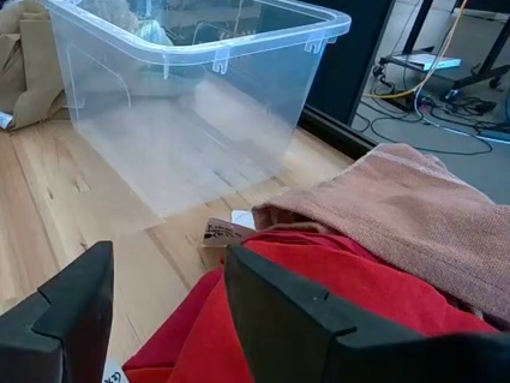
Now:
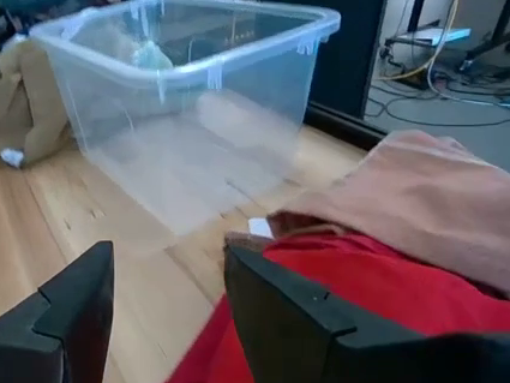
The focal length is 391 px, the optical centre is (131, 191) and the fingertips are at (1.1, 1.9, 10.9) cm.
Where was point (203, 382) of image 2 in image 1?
[172, 361]
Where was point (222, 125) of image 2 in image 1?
[217, 116]
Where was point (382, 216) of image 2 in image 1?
[364, 221]
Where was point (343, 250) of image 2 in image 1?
[325, 248]
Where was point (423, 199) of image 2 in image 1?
[404, 210]
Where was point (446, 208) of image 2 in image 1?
[426, 221]
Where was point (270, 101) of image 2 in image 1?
[268, 98]
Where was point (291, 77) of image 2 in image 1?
[292, 74]
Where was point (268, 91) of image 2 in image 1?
[267, 87]
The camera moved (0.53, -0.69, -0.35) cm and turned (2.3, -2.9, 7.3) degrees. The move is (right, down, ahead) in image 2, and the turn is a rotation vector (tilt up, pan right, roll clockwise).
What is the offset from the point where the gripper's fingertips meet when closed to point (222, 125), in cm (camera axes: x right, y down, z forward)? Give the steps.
Same point in image 1: (217, 116)
Lens distortion: small
Corrected for the turn = (217, 116) rotated by (-2.3, 2.9, -7.3) degrees = (228, 120)
Parallax in x = 228 - 222 = 6 px, too small to triangulate
Estimated depth ≈ 30.1 cm
Right of the camera = (x - centre x) · depth / focal length = (222 - 131) · 30.1 / 391 = 7.0 cm
Down from the camera = (y - centre y) · depth / focal length = (125 - 191) · 30.1 / 391 = -5.1 cm
Offset = (right, down, depth) - fingertips = (7.0, -5.1, 30.1) - (1.1, 1.9, 10.9) = (5.9, -7.0, 19.2) cm
Would the fingertips close on that exact spot? no
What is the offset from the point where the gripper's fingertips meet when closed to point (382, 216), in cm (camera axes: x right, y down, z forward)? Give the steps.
Same point in image 1: (364, 221)
Lens distortion: small
Corrected for the turn = (364, 221) rotated by (-2.3, 2.9, -7.3) degrees = (395, 206)
Parallax in x = 395 - 382 = 13 px
Pixels from centre = 395 - 131 = 264 px
Depth = (focal length · move right - pixels from centre · move ahead) / parallax = (391 · 0.53 - 264 · (-0.35)) / 13 = (207.23 - (-92.4)) / 13 = 299.63 / 13 = 23.0 cm
Right of the camera = (x - centre x) · depth / focal length = (382 - 131) · 23.0 / 391 = 14.8 cm
Down from the camera = (y - centre y) · depth / focal length = (216 - 191) · 23.0 / 391 = 1.5 cm
Offset = (right, down, depth) - fingertips = (14.8, 1.5, 23.0) - (1.1, 1.9, 10.9) = (13.7, -0.4, 12.1) cm
Would the fingertips close on that exact spot? no
